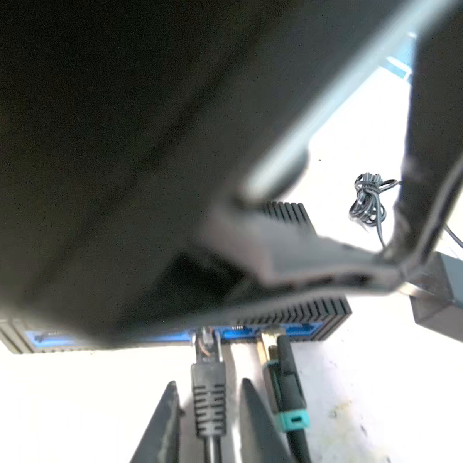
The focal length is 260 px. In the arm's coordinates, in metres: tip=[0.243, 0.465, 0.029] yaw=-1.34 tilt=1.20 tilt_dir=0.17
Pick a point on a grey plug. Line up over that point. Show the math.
Grey plug: pixel (207, 396)
Going straight down, the gripper lands at: (202, 392)
Gap right in the picture ~ 0.001 m
Gap up in the picture ~ -0.002 m
Picture right, in the arm's axes = (cos(yaw), sin(yaw)) = (cos(-1.34), sin(-1.34)) = (0.229, -0.973)
Picture up, in the arm's axes = (-sin(yaw), cos(yaw)) = (0.973, 0.229)
Move = gap right * picture right + gap up * picture up = 0.001 * (0.229, -0.973) + (-0.002) * (0.973, 0.229) = (-0.002, -0.001) m
Goal = tip + move = (0.243, 0.465) + (-0.002, -0.001) = (0.241, 0.464) m
Length of the move = sqrt((-0.002)**2 + (-0.001)**2) = 0.002 m
Lined up to begin with (within 0.02 m)? 0.002 < 0.02, so yes
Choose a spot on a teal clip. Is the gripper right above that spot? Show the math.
Teal clip: pixel (295, 420)
Going straight down, the gripper lands at: (202, 392)
Gap right in the picture ~ 0.034 m
Gap up in the picture ~ -0.007 m
Picture right, in the arm's axes = (cos(yaw), sin(yaw)) = (cos(-1.34), sin(-1.34)) = (0.229, -0.973)
Picture up, in the arm's axes = (-sin(yaw), cos(yaw)) = (0.973, 0.229)
Move = gap right * picture right + gap up * picture up = 0.034 * (0.229, -0.973) + (-0.007) * (0.973, 0.229) = (0.001, -0.035) m
Goal = tip + move = (0.243, 0.465) + (0.001, -0.035) = (0.244, 0.430) m
Length of the move = sqrt(0.001**2 + (-0.035)**2) = 0.035 m
Lined up (within 0.02 m)? 0.035 >= 0.02, so no
